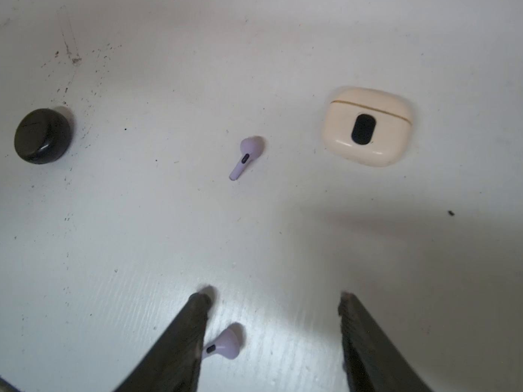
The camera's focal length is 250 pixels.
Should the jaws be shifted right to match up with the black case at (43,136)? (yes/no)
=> No
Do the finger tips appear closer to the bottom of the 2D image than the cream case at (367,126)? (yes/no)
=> Yes
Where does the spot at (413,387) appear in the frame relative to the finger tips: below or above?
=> Below
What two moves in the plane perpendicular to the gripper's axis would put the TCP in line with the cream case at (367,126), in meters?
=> right by 0.060, up by 0.039
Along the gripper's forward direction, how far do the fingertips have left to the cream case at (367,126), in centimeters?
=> 8.9
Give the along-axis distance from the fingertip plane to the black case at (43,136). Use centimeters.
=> 14.6
